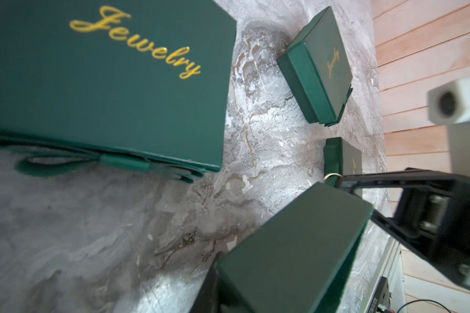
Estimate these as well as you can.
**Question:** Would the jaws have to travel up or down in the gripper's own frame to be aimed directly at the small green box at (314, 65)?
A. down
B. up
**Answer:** B.

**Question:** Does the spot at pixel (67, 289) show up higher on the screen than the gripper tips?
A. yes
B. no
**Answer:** B.

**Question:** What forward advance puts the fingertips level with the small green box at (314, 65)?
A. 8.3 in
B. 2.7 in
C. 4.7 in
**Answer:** C.

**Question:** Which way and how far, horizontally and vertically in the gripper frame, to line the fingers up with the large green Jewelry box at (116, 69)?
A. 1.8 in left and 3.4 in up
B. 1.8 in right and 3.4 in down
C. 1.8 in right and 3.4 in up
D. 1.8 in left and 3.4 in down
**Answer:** A.

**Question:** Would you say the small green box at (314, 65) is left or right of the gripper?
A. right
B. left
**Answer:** A.

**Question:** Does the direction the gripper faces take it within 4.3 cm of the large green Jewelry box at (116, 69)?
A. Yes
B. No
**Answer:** B.

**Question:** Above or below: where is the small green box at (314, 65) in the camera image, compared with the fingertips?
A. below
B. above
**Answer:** B.

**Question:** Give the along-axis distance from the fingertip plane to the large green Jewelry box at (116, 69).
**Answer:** 0.3 in

